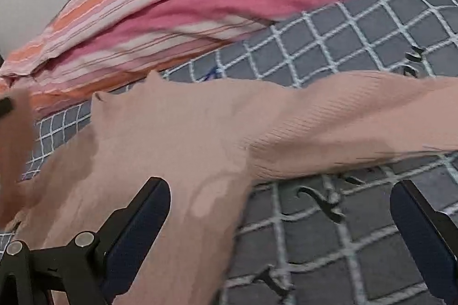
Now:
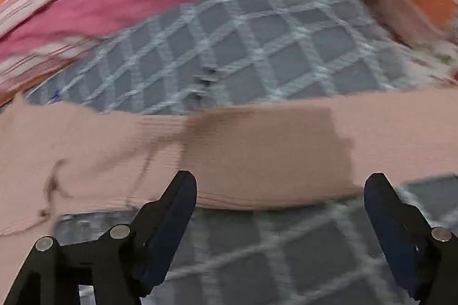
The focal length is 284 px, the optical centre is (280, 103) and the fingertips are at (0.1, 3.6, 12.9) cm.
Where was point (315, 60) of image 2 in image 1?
out of view
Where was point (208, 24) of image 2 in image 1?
[400, 11]
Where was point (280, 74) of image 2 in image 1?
out of view
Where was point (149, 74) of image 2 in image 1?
[346, 51]
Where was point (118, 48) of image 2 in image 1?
[299, 28]
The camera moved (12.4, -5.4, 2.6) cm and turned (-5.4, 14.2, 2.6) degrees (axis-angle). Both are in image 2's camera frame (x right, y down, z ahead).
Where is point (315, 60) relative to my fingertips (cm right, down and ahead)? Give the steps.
Same point in image 1: out of view, so can't triangulate
Estimated depth ≈ 23.4 cm
Right of the camera = (x − centre x) × depth / focal length = (315 − 280) × 23.4 / 284 = 2.9 cm
Down from the camera = (y − centre y) × depth / focal length = (60 − 103) × 23.4 / 284 = -3.5 cm
From the fingertips = (right, down, depth) − fingertips = (2.9, -3.5, 23.4) − (0.1, 3.6, 12.9) = (2.8, -7.1, 10.5) cm
If I closed now, would that point be between the fingertips? no
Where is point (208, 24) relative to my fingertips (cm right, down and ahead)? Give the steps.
Same point in image 1: (400, 11)
Lens distortion: too large to triangulate
Estimated depth ≈ 26.0 cm
Right of the camera ≈ -7.0 cm
Down from the camera ≈ -7.6 cm
From the fingertips = (right, down, depth) − fingertips = (-7.0, -7.6, 26.0) − (0.1, 3.6, 12.9) = (-7.1, -11.2, 13.1) cm
If I closed now, would that point be between the fingertips? no
